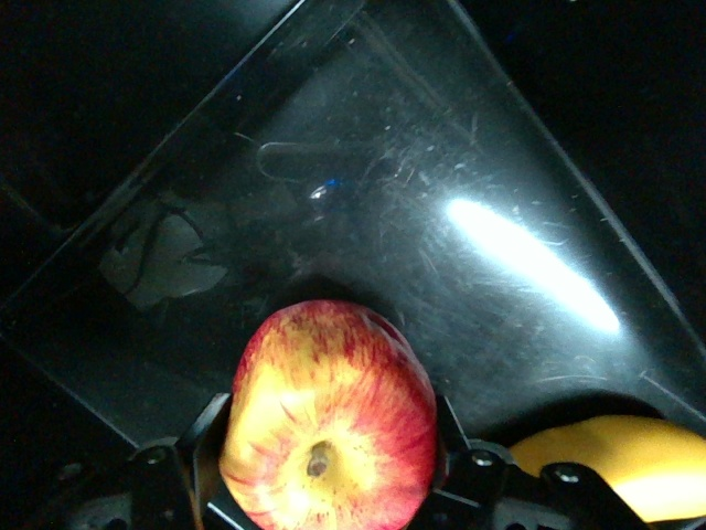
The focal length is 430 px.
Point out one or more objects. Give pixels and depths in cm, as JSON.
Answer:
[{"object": "glossy tray floor", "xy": [441, 166], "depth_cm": 16.7}, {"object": "red-and-yellow apple", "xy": [325, 431], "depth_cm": 12.1}]

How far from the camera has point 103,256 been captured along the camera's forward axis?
0.171 meters

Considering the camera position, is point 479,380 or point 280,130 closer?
point 280,130

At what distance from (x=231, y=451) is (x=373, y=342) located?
52mm

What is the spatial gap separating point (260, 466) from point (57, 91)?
0.151 metres

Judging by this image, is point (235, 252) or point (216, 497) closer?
point (235, 252)

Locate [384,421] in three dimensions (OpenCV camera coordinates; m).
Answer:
(0.008, 0.043, 0.122)

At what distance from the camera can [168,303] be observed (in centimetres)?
17.7

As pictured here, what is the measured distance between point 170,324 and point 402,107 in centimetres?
12.8

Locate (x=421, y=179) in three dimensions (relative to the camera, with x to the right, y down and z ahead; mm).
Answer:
(26, -36, 168)

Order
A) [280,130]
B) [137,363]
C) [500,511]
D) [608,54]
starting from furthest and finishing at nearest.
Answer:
[137,363] > [280,130] > [608,54] > [500,511]

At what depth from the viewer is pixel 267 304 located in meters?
0.178

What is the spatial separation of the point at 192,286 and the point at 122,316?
33mm

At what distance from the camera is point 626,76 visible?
0.378 feet

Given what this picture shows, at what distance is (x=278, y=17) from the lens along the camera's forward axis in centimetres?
15.2

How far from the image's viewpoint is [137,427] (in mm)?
191

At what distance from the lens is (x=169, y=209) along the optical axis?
0.167 meters

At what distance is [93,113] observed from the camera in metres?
0.158
